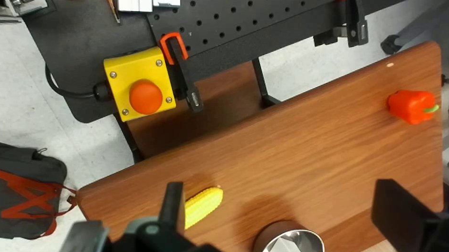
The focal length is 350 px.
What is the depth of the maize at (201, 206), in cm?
52.5
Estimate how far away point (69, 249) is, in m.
0.102
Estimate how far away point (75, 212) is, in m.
1.261
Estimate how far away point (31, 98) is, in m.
1.086
